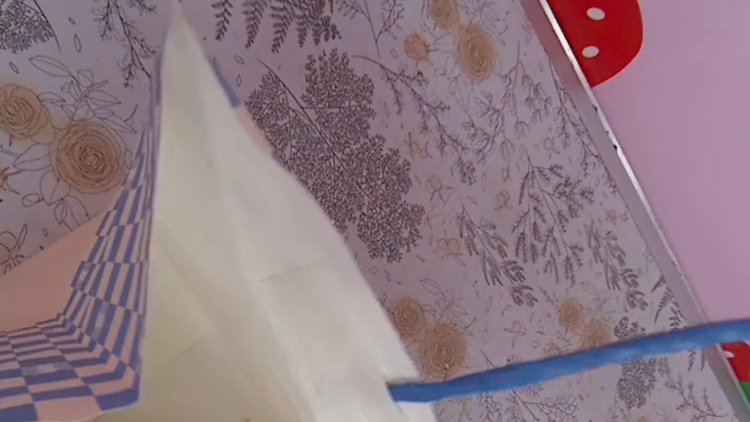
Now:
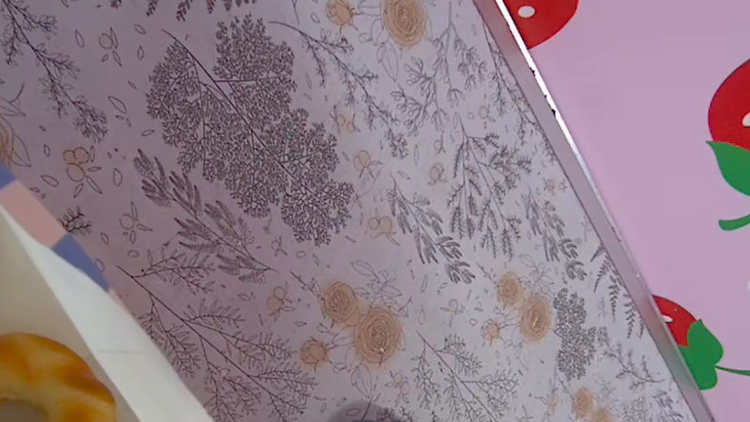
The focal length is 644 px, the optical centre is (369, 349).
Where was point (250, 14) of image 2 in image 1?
[336, 49]
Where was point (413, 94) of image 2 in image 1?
[483, 125]
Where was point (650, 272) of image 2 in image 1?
[712, 306]
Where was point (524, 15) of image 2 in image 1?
[588, 55]
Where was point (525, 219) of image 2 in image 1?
[587, 247]
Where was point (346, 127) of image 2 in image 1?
[419, 153]
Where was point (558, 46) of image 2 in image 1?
[621, 84]
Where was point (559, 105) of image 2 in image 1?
[620, 140]
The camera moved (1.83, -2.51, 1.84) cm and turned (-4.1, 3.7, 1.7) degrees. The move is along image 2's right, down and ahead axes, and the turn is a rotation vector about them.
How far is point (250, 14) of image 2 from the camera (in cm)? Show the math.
Same point in image 1: (336, 49)
Lens distortion: small, but non-square pixels can throw off triangulation
Depth ≈ 40.4 cm
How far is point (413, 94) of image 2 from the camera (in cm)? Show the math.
Same point in image 1: (483, 125)
Lens distortion: small, but non-square pixels can throw off triangulation
Depth ≈ 47.4 cm
